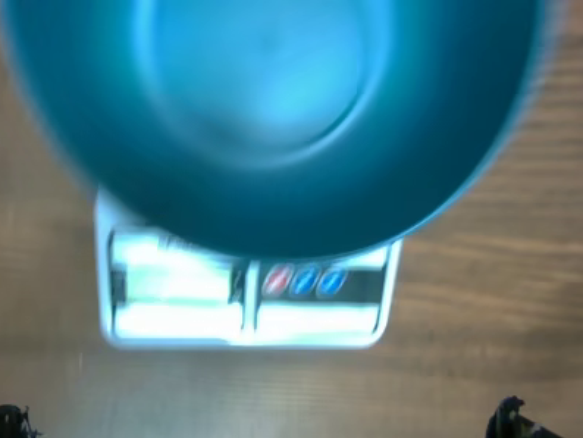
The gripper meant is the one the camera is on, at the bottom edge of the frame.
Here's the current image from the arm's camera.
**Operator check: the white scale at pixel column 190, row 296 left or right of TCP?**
left

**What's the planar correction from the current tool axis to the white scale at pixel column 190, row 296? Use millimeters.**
37 millimeters left and 49 millimeters down

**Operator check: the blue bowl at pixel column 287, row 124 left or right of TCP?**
right

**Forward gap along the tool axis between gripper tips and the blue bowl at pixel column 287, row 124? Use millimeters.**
150 millimeters

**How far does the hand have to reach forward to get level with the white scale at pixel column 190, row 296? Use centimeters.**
14.1 centimeters

